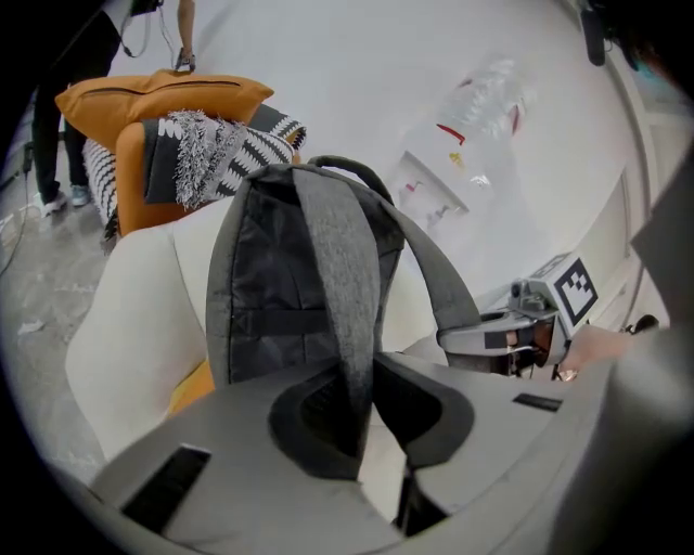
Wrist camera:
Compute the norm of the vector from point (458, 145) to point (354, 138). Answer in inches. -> Approximately 17.4 in.
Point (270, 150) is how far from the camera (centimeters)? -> It's about 39.4 cm away.
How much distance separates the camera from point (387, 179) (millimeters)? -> About 385 mm from the camera.
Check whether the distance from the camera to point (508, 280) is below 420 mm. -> No
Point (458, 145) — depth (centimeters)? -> 30.7 cm or so.
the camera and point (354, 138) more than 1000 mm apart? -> No
